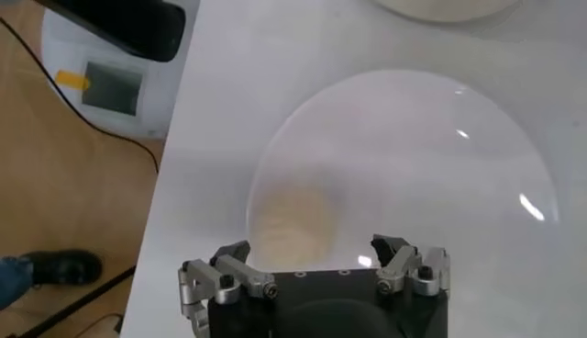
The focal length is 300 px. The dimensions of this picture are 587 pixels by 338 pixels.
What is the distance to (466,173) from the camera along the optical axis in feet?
1.059

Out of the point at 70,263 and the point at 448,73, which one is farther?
the point at 70,263

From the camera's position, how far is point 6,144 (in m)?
1.066

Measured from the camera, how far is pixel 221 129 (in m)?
0.329

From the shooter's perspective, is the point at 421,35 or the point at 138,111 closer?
the point at 421,35

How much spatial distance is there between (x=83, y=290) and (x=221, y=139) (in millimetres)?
1110

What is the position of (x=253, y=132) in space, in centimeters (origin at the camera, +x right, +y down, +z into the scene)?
(-4.6, -4.6, 32.9)

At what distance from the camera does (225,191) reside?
324 millimetres

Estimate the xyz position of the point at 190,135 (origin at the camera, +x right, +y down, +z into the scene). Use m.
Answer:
(-0.115, -0.043, 0.328)

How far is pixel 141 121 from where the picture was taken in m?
0.827

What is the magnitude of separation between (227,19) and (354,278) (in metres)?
0.311

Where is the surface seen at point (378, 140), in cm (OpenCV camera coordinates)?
(8.8, -3.7, 32.2)

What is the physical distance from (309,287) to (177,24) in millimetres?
887

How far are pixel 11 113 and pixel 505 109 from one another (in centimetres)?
146.0

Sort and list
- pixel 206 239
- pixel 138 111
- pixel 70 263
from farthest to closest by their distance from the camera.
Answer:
pixel 70 263 → pixel 138 111 → pixel 206 239

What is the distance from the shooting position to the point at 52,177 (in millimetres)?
1060

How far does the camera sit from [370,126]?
1.051 ft

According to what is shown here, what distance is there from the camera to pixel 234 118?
1.083 ft

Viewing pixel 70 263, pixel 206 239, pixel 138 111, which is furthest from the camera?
pixel 70 263

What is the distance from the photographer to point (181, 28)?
0.839 meters

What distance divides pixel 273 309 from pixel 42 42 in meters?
1.092

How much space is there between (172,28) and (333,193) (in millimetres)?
747

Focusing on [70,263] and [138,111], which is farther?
[70,263]
